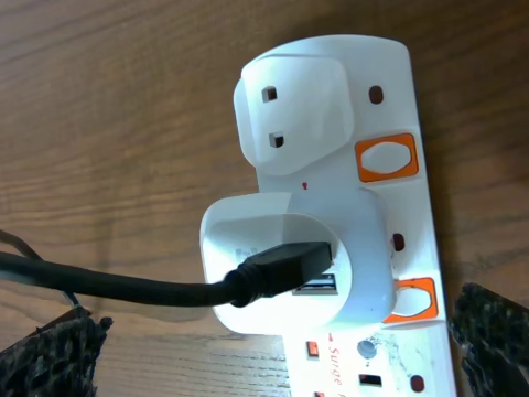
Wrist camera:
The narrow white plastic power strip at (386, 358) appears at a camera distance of 13.7 cm.
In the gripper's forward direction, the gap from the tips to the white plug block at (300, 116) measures 6.7 cm.
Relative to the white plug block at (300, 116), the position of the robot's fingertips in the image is lower.
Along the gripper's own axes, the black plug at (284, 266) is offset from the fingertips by 0.6 cm to the right, 2.1 cm up and 0.1 cm back.
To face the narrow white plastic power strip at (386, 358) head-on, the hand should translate 4.8 cm to the right and 4.3 cm down.
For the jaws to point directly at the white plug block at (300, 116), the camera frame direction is up.
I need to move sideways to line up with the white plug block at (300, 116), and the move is 1.5 cm to the right.
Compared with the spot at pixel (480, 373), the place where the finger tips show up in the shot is higher.
